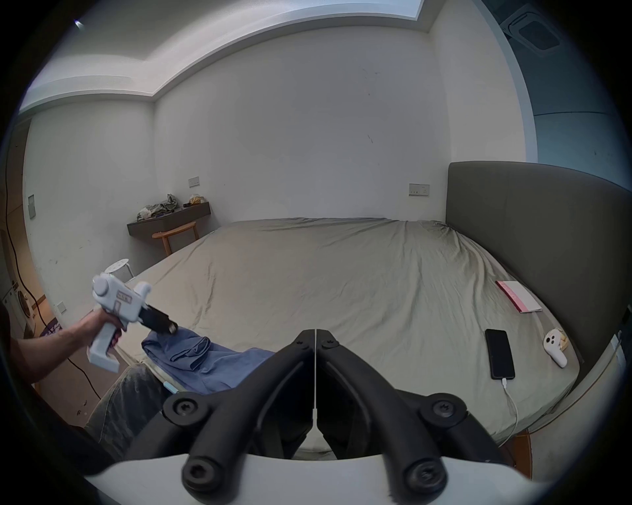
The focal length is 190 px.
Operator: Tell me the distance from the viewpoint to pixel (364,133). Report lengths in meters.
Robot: 1.22
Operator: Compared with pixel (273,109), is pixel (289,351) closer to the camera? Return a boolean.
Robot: True
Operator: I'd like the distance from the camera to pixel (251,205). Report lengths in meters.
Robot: 1.67
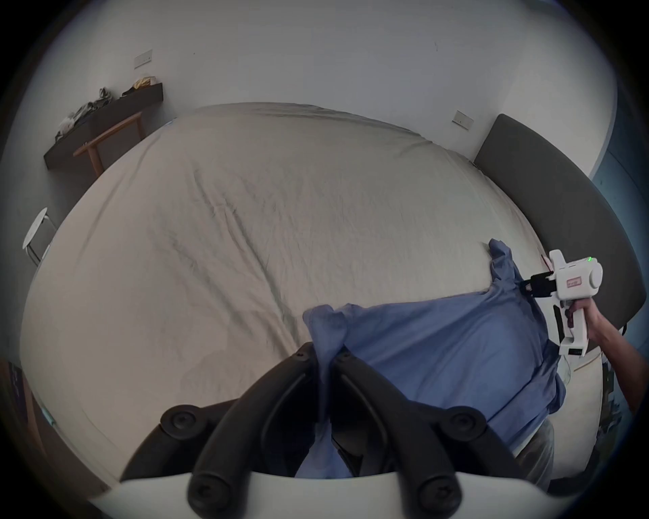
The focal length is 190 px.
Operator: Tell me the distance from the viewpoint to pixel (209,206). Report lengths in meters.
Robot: 0.28
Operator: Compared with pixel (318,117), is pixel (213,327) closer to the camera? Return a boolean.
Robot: True
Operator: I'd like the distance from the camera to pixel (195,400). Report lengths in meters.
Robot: 0.13
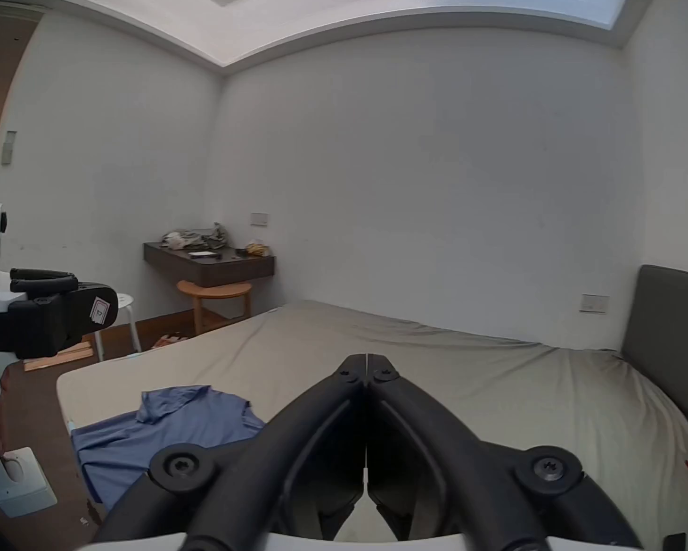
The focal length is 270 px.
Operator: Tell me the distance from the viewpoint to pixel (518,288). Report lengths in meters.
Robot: 1.19
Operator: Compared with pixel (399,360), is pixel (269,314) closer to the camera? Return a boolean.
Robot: False
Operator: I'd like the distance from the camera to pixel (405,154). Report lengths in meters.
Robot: 1.36
